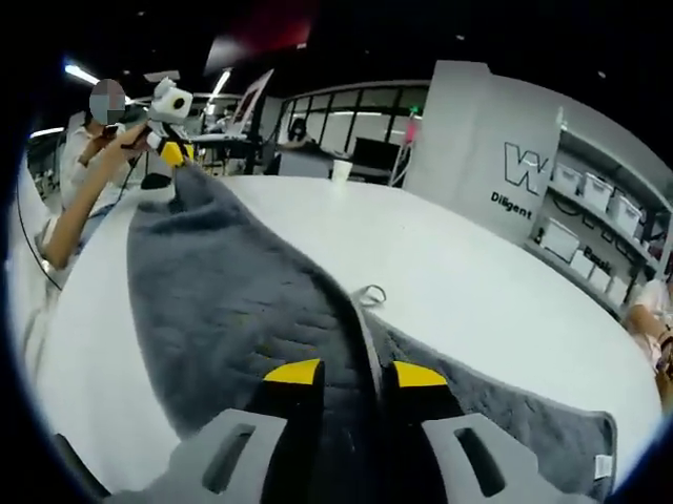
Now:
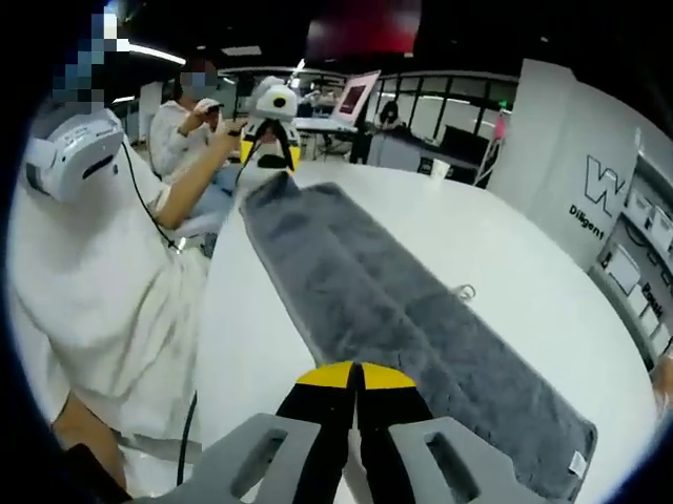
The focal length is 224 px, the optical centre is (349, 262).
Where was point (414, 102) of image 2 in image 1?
[325, 119]
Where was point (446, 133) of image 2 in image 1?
[356, 145]
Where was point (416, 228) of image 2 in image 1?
[300, 226]
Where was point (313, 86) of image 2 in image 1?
[227, 112]
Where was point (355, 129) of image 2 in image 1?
[244, 136]
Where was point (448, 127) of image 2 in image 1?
[358, 139]
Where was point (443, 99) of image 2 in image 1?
[353, 113]
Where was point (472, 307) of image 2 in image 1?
[385, 316]
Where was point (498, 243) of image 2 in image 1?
[416, 231]
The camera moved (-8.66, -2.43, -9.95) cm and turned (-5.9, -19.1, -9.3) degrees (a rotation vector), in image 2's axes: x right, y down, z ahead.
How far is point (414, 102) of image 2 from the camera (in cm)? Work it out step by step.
Same point in image 1: (325, 119)
Lens distortion: too large to triangulate
Depth by eye ≈ 408.7 cm
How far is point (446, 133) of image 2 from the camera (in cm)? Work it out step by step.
Same point in image 1: (356, 145)
Lens distortion: too large to triangulate
Depth by eye ≈ 319.9 cm
